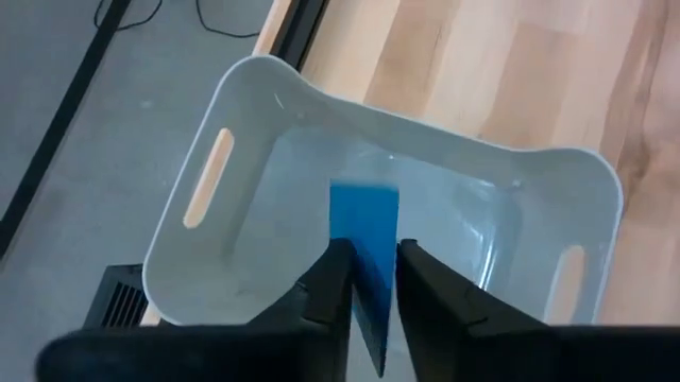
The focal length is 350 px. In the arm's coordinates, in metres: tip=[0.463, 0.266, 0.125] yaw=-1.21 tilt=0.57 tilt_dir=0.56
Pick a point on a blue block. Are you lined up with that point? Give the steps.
Blue block: pixel (364, 218)
Spot straight below the gripper: (374, 254)
Offset right in the image ≈ -0.003 m
Offset up in the image ≈ 0.010 m
Image right, in the arm's axes = (cos(yaw), sin(yaw)) = (cos(-1.21), sin(-1.21)) = (0.353, -0.936)
Image up, in the arm's axes = (-sin(yaw), cos(yaw)) = (0.936, 0.353)
Move = offset right × image right + offset up × image up = -0.003 × (0.353, -0.936) + 0.010 × (0.936, 0.353) = (0.008, 0.006) m
Target = tip + move = (0.463, 0.266) + (0.008, 0.006) = (0.471, 0.272) m
Length of the move = √(0.008² + 0.006²) = 0.010 m
Lined up (within 0.02 m)? 0.010 < 0.02, so yes
